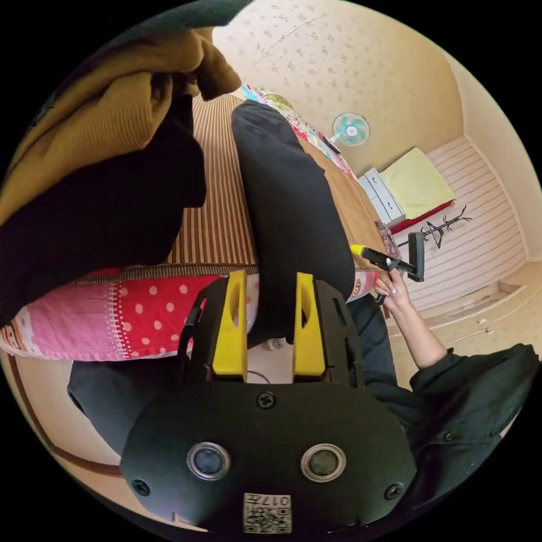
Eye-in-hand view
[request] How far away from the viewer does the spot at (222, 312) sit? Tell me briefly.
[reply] The camera is 0.084 metres from the spot at (222, 312).
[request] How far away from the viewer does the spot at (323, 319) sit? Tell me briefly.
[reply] The camera is 0.082 metres from the spot at (323, 319).
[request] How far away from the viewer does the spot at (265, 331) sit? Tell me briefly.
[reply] The camera is 0.205 metres from the spot at (265, 331).
